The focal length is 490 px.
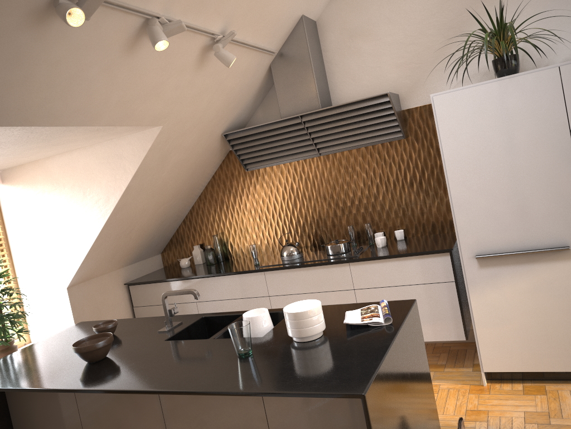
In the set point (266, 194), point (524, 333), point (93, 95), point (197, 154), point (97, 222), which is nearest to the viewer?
point (93, 95)

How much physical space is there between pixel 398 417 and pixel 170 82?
2433mm

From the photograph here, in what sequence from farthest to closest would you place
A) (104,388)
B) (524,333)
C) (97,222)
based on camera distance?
1. (97,222)
2. (524,333)
3. (104,388)

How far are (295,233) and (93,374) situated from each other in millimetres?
2542

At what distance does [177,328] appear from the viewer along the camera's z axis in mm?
2897

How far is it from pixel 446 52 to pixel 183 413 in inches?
126

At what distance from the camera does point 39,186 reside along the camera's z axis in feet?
13.8

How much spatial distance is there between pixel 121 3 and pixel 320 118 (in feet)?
6.64

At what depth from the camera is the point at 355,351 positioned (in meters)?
2.03

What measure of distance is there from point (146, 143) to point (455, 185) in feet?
7.30

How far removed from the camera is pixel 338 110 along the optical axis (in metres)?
4.00

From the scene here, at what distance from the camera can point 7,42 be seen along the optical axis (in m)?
2.16

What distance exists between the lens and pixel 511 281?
3197 mm

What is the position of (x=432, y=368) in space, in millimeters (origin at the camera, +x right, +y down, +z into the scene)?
(1126, 1333, 3772)

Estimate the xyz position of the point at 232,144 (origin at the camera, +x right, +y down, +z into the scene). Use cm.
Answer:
(-48, -45, 450)

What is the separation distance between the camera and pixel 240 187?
4.85 metres

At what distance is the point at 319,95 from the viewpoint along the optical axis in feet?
13.5

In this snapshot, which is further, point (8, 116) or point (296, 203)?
point (296, 203)

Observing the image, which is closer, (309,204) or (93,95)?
(93,95)

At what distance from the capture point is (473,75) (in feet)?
12.7

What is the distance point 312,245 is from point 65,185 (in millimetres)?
2206

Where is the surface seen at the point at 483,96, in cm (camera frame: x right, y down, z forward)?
(126, -61, 313)

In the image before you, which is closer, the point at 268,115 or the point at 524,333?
the point at 524,333
